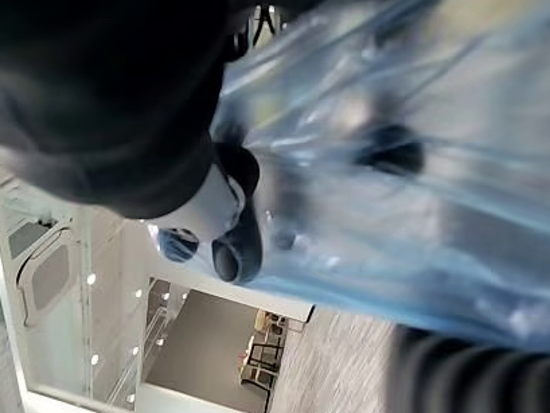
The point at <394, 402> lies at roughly 107 mm from the camera.
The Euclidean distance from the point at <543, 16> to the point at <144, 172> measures 96 mm.
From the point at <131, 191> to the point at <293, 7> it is 36 mm.
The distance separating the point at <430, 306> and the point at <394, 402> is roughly 31 mm.
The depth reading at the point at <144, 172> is 61 mm.
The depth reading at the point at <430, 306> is 125 mm.
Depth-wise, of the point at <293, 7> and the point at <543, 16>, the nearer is the point at <293, 7>.
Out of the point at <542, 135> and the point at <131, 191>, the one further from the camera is the point at <542, 135>.
